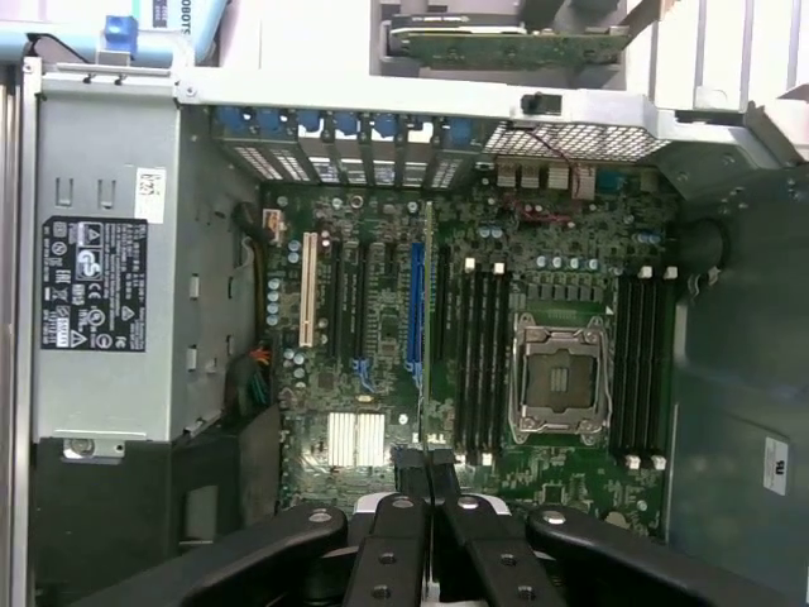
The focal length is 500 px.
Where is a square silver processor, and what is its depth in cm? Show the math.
Location: (560, 391)
Edges: (559, 328), (559, 433)
Size in pixels = 433 - 328 = 105 px
Real size ≈ 8.3 cm
Distance from the camera = focal length × real size / size in pixels = 500 × 8.3 / 105 = 39.5 cm
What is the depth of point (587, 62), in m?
0.36
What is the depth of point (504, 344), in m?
0.39
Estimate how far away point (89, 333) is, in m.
0.24
